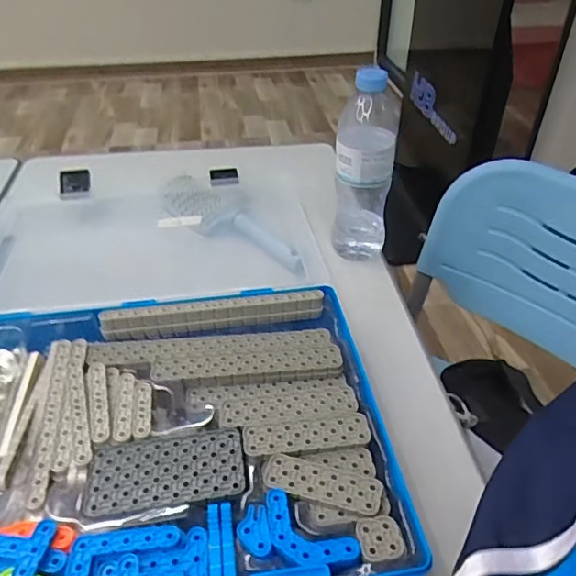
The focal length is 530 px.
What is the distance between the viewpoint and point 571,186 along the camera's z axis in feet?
2.23

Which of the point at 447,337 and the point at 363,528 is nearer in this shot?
the point at 363,528

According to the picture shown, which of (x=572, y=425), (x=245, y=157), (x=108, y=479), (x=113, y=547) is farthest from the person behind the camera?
(x=245, y=157)

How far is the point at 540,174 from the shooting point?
2.302ft

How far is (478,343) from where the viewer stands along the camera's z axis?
4.514 ft

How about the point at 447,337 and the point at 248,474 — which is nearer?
the point at 248,474

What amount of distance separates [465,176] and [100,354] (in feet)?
1.77

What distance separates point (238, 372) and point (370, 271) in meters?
0.26

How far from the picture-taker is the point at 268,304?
19.14 inches

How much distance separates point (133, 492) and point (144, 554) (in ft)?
0.13

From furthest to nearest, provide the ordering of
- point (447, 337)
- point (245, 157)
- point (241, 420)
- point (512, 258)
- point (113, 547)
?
point (447, 337) → point (245, 157) → point (512, 258) → point (241, 420) → point (113, 547)

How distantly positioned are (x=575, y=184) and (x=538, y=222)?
0.207ft

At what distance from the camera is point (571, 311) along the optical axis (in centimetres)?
71.1

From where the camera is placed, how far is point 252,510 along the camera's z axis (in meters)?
0.33

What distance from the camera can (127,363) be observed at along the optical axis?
17.15 inches

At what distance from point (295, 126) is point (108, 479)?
2406mm

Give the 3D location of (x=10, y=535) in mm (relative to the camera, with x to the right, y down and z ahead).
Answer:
(-164, 146, 313)

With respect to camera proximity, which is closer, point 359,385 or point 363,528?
point 363,528

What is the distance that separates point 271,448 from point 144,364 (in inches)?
5.42

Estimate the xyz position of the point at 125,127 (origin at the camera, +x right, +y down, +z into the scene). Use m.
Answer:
(-0.734, -0.725, 2.385)

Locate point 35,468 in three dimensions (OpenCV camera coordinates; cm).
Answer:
(-17.1, 12.2, 35.9)

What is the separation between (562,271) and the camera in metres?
0.71

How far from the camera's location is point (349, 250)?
645 millimetres
